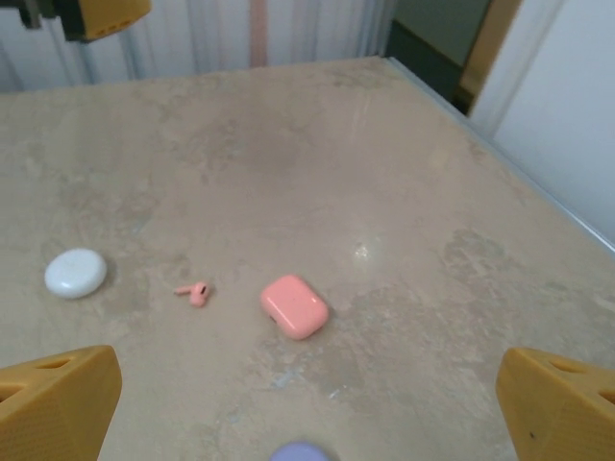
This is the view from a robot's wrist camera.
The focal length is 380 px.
1. does the camera sit more than 73 centimetres from the pink case at 295,305
no
2. Tell me how far into the scene the surface at 180,240 sits, measured from the camera.
39.5 centimetres
3. I'm wondering how far the surface at 180,240 is from the pink case at 295,305.
14.9 centimetres
4. The surface at 371,248 is how far from the camera?
41.1 centimetres
5. Please estimate how far the surface at 425,271 lies from the surface at 255,362.
19.7 centimetres
6. Between the surface at 371,248 and the surface at 282,135, what's the distance?
22.6 centimetres
